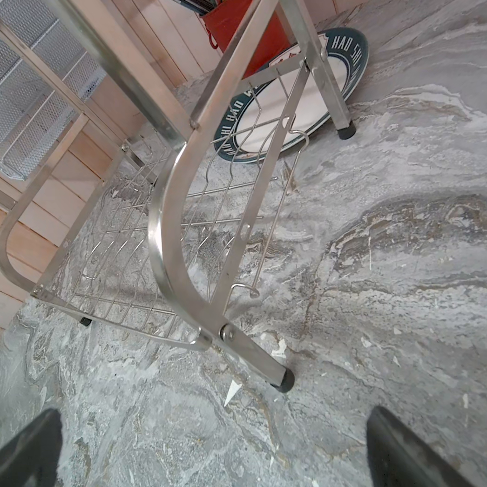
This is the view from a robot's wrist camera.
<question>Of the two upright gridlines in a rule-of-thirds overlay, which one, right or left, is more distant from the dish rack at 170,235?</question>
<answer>right</answer>
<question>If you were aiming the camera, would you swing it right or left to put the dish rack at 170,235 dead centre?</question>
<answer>left</answer>
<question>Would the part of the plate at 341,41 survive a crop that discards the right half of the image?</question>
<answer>no</answer>
